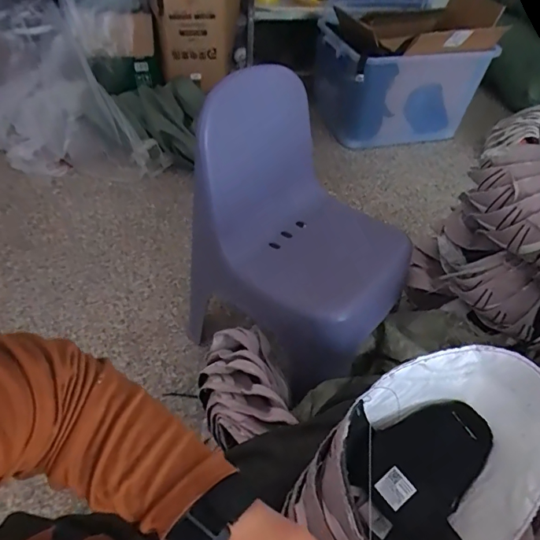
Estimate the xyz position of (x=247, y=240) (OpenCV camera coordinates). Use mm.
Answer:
(-43, -57, 855)

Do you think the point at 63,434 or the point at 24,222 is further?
the point at 24,222

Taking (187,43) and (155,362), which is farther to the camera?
(187,43)

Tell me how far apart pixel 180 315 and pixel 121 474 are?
0.845 m

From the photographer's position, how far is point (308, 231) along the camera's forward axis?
927mm

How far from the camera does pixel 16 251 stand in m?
1.197

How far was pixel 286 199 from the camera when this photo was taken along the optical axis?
0.909m

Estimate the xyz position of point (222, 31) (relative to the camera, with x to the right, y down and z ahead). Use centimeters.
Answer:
(-15.9, -79.6, 147.9)

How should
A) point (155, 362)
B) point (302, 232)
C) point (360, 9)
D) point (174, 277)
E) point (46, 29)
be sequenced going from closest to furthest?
point (302, 232) < point (155, 362) < point (174, 277) < point (46, 29) < point (360, 9)

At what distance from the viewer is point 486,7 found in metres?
1.467

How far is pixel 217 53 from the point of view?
1521 mm

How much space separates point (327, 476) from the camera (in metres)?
0.367

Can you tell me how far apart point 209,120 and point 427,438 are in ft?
1.800

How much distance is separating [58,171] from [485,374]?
1.427 m

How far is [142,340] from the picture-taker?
3.439 feet

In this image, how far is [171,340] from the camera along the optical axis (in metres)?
1.045

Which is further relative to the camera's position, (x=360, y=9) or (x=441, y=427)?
(x=360, y=9)

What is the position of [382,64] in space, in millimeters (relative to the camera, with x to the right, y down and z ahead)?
(351, -637, 1374)

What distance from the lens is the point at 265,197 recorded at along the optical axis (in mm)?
856

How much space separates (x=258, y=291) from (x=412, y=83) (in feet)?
3.288

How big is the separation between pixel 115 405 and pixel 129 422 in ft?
0.050

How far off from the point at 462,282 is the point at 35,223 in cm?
114.2

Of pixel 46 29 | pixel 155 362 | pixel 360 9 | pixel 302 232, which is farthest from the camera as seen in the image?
pixel 360 9
